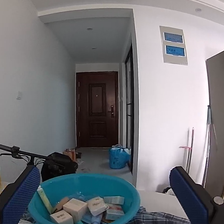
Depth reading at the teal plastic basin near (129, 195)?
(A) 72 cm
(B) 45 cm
(B) 45 cm
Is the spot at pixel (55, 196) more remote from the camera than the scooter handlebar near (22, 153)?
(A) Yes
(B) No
(B) No
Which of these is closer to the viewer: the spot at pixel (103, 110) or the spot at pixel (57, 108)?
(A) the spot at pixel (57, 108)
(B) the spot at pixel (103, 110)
(A) the spot at pixel (57, 108)
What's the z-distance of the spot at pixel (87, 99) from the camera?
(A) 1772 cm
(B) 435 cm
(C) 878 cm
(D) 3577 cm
(B) 435 cm
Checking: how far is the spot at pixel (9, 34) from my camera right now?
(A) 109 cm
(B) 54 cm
(A) 109 cm
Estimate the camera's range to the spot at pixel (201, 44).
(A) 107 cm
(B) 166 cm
(B) 166 cm
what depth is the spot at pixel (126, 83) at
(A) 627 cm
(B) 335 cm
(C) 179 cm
(B) 335 cm
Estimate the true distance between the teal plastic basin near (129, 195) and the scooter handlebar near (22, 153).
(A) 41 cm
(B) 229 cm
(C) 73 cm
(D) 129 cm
(C) 73 cm
